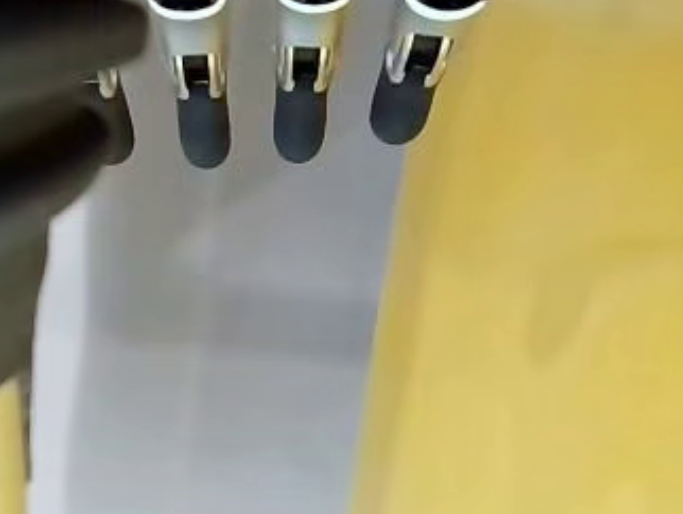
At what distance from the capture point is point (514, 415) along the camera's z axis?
21.7 cm

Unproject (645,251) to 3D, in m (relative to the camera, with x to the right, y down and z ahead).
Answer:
(0.085, -0.001, 0.199)

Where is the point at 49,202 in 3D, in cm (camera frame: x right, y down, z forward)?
(-2.7, -0.5, 6.0)

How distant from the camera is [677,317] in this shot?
195 millimetres

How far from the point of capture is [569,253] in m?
0.209

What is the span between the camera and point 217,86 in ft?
0.568

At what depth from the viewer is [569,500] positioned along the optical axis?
207 millimetres

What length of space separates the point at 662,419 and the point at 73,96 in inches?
7.28

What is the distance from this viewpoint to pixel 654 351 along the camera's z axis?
19.7 cm

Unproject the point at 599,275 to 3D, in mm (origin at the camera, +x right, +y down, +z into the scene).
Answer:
(75, 5, 205)

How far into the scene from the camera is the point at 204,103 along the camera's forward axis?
17.6cm

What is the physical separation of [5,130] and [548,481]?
0.197m

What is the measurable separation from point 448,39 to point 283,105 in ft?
0.152

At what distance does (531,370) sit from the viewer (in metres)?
0.215

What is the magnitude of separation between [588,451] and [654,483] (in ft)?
0.060

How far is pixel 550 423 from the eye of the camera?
21.1 cm
